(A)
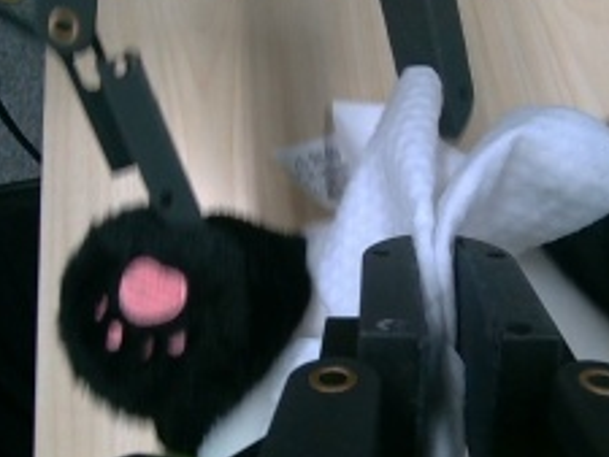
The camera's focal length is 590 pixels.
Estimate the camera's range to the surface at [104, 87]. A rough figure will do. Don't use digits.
twelve centimetres

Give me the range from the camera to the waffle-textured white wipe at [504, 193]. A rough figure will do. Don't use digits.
eleven centimetres

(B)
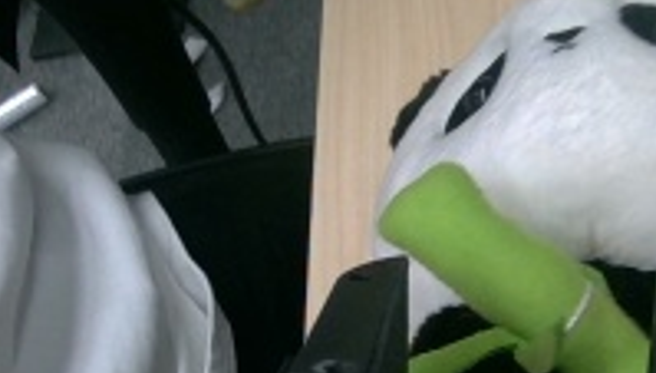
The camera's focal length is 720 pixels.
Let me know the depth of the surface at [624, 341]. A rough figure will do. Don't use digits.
twelve centimetres

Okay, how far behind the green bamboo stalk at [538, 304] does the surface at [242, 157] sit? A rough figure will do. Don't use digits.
forty-five centimetres

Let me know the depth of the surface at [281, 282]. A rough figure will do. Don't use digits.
forty-one centimetres

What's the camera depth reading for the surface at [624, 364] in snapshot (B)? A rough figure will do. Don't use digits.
twelve centimetres

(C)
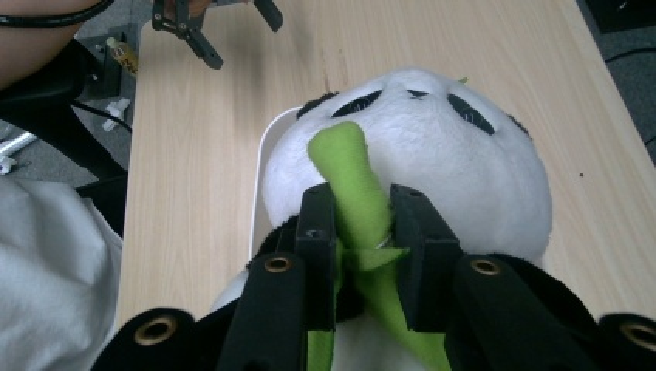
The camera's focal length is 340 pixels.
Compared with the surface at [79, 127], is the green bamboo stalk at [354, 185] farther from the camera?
nope

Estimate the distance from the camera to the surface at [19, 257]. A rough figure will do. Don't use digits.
forty-one centimetres

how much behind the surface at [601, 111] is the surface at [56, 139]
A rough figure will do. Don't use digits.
fifteen centimetres

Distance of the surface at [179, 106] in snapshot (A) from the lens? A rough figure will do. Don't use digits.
twenty-five centimetres

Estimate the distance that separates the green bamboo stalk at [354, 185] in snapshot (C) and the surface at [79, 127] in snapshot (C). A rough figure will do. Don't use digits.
sixty-three centimetres

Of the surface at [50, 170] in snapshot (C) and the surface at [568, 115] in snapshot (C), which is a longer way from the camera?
the surface at [50, 170] in snapshot (C)

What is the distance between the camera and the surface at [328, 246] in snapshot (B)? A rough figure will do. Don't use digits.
twenty-nine centimetres

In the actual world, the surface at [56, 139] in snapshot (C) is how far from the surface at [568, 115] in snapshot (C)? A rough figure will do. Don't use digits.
seventy-four centimetres

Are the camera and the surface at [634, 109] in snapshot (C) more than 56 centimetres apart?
yep

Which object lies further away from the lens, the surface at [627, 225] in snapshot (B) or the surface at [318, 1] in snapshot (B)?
the surface at [318, 1] in snapshot (B)

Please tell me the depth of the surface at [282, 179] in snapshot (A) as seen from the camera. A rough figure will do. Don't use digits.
twenty-four centimetres

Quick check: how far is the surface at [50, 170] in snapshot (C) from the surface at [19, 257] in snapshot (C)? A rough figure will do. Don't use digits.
one hundred two centimetres

